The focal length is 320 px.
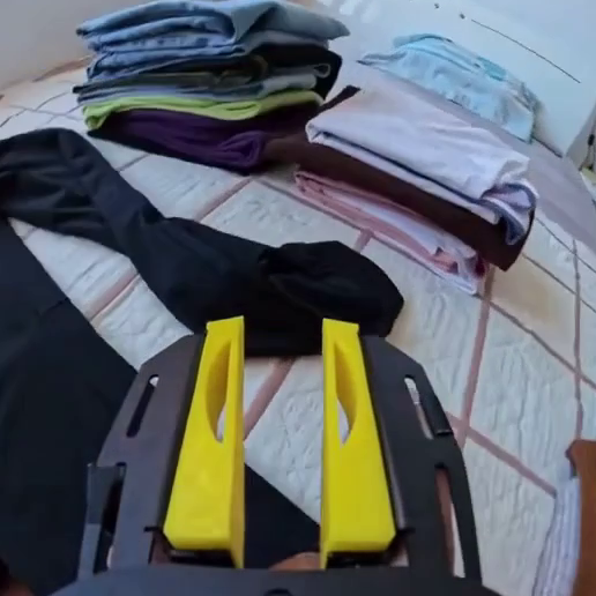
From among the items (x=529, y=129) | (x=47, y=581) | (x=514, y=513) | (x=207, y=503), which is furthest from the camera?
(x=529, y=129)

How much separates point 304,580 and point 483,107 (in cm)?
159.1

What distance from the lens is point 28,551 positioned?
13.9cm

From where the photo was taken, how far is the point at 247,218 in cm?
39.4

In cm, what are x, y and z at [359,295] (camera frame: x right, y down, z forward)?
(6.1, -0.4, 32.0)

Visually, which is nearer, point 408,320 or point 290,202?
point 408,320

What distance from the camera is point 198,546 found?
0.163 ft

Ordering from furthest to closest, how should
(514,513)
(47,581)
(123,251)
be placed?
1. (123,251)
2. (514,513)
3. (47,581)

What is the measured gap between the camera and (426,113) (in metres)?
0.404

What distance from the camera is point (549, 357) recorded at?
0.355m

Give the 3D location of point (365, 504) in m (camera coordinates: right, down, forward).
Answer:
(0.015, 0.043, 0.059)

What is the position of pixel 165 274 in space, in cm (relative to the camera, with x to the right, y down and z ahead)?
(-12.1, -2.5, 28.6)

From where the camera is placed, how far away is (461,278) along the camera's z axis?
1.276 feet

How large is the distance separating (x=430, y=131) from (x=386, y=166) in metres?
0.092

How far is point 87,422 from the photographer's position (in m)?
0.205

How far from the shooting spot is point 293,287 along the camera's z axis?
0.976 feet

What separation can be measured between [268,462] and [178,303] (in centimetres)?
15.7

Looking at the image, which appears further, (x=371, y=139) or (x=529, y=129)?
(x=529, y=129)

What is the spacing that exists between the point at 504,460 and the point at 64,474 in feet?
1.305

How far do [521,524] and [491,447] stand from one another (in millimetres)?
86

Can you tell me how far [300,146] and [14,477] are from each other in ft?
1.457

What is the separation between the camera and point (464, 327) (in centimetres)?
35.2

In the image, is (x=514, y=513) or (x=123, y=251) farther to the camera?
(x=123, y=251)
